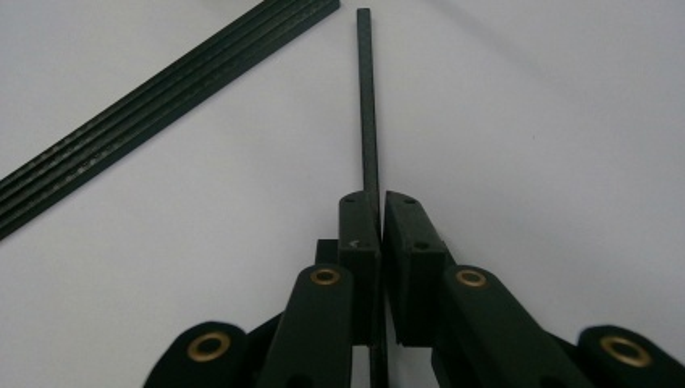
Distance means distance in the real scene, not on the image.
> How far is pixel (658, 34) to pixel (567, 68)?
0.042 metres
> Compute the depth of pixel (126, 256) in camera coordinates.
It's about 0.119 metres away.
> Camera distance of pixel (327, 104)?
0.139 metres from the camera.
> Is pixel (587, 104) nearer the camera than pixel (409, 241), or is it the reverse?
That would be pixel (409, 241).
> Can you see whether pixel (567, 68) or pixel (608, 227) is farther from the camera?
pixel (567, 68)
